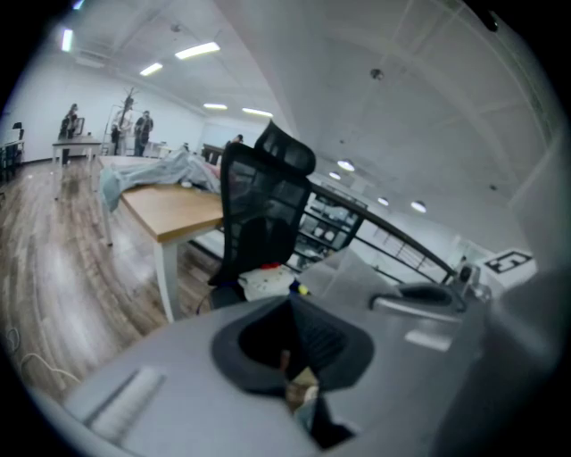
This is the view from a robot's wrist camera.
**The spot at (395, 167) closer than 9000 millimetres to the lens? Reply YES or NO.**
YES

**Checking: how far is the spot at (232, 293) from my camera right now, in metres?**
The depth is 0.332 metres.

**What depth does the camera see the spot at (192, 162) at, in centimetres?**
Close to 54.9 centimetres.

